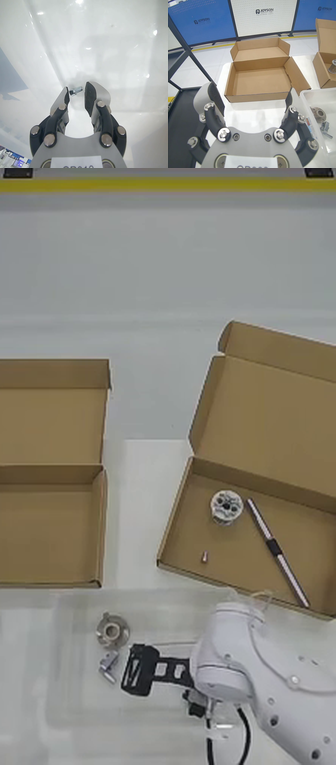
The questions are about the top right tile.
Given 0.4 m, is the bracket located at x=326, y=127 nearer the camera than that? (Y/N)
Y
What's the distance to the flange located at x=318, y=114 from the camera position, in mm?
The flange located at x=318, y=114 sits about 266 mm away.
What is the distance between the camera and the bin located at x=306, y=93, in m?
0.252 m or so.
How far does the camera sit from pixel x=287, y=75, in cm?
41.4 cm.
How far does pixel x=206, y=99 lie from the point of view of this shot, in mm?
Maybe 79 mm.
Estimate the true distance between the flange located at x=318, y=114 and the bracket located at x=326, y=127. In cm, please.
About 4.6 cm apart.
